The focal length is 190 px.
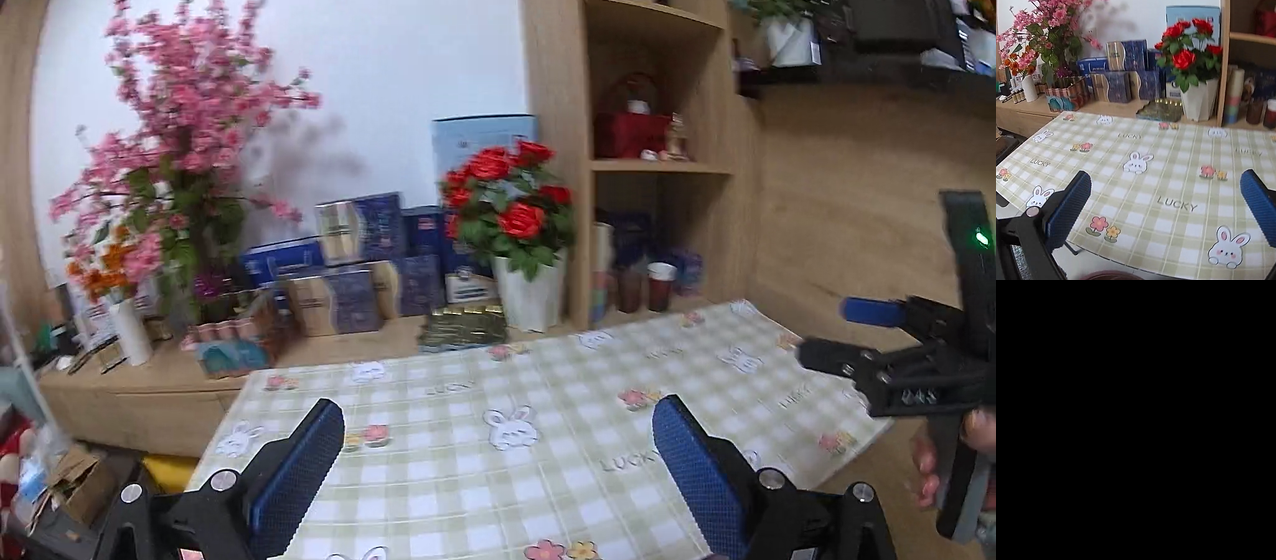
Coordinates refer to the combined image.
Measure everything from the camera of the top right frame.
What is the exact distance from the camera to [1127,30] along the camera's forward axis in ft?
3.193

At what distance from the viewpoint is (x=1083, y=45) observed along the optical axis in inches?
44.81

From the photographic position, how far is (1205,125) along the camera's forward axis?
73.0 cm

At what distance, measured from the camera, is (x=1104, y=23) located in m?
0.997

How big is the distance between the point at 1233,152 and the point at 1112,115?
1.894ft

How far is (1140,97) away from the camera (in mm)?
1013

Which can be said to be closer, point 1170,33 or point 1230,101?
point 1170,33

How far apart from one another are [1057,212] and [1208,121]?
0.762 metres

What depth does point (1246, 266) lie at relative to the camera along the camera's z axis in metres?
0.249

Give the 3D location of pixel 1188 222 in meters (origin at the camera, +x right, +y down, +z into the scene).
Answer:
(0.107, 0.182, 0.369)

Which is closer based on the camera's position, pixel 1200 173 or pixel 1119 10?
pixel 1200 173

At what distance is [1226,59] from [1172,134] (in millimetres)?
331

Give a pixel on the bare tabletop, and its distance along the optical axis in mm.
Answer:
(1182, 169), 511 mm

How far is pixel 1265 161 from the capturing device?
1.548ft

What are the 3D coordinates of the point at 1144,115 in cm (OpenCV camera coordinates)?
(4.1, -11.2, 85.3)

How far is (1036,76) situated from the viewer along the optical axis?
51.58 inches

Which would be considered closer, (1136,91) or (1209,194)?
(1209,194)

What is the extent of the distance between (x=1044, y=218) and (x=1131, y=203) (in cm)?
37.9
